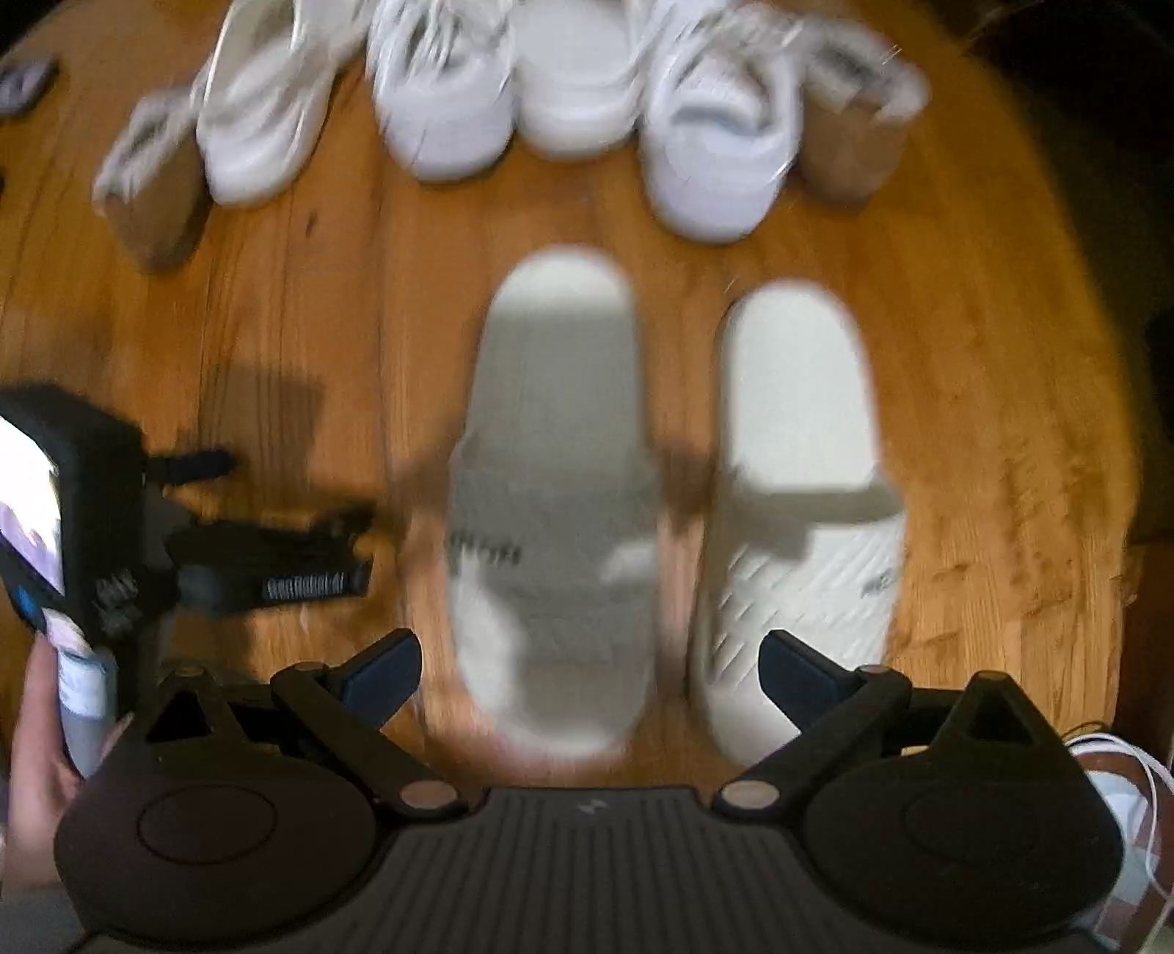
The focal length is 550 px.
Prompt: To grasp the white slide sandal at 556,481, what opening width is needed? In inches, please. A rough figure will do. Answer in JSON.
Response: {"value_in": 4}

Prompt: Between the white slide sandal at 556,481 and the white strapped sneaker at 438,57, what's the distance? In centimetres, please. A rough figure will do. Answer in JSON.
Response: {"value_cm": 27}

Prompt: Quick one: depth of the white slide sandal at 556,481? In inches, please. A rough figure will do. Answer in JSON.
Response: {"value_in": 11}

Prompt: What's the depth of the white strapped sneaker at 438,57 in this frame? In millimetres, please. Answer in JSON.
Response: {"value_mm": 234}

